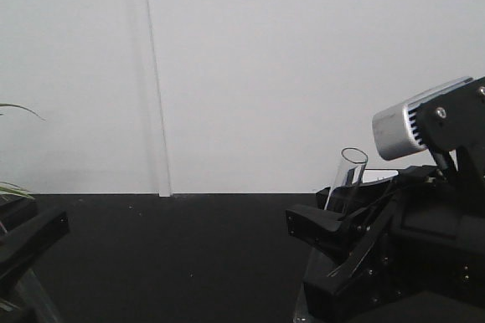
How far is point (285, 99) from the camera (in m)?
0.91
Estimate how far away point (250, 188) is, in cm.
100.4
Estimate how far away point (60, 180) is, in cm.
100.4
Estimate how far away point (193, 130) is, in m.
0.94
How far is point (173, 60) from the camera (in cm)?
87.1
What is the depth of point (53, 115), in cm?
92.7
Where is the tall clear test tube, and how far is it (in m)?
(357, 158), 0.967 m
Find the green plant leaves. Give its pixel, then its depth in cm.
(7, 189), 55.8 cm
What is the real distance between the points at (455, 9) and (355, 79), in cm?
23.6
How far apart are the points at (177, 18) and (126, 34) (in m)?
0.11
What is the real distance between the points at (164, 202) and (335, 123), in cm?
43.9
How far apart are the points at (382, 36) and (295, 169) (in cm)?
35.3
